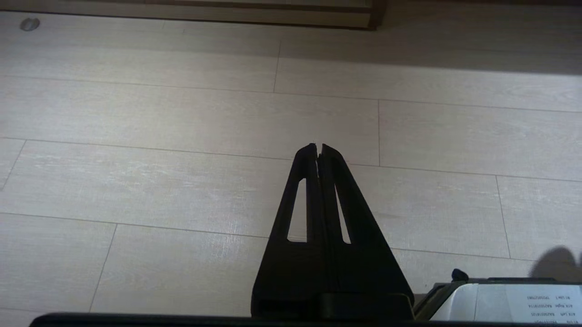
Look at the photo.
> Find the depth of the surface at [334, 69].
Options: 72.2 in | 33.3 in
33.3 in
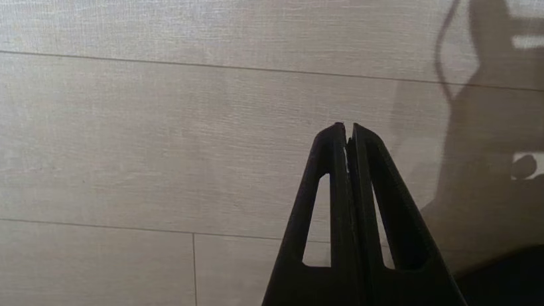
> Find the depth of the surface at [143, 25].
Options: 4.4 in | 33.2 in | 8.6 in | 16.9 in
16.9 in
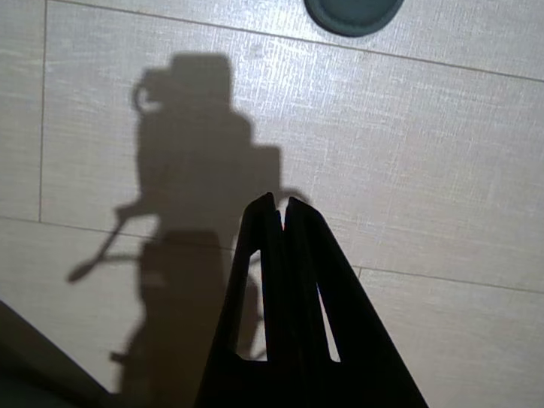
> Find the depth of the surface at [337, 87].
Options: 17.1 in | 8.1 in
17.1 in
